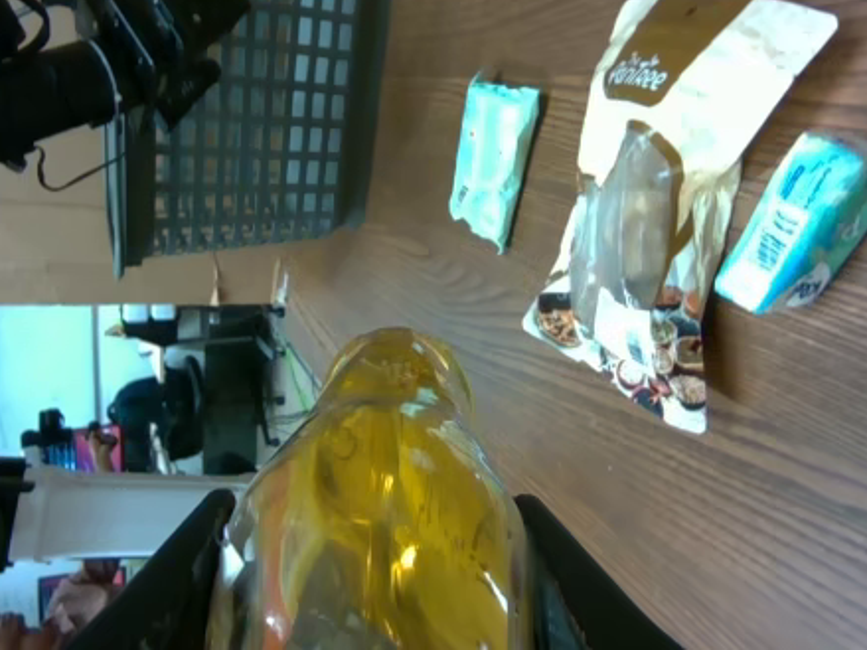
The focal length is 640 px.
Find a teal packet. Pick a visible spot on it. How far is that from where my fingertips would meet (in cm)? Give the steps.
Where the fingertips would meet: pixel (389, 526), depth ~ 9.5 cm
Teal packet: pixel (838, 176), depth ~ 24.2 cm
Ahead = object depth - fingertip depth = 24.2 - 9.5 = 14.7 cm
Right of the fingertips ~ 17.1 cm
Down from the fingertips ~ -7.8 cm
Distance = sqrt(ahead**2 + right**2 + down**2) = sqrt(14.7**2 + 17.1**2 + (-7.8)**2) = 23.9 cm
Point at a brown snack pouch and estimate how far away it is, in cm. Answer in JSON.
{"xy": [706, 58], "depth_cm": 29.5}
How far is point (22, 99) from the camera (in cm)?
43.5
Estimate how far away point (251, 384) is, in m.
4.334
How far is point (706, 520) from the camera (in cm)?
35.2
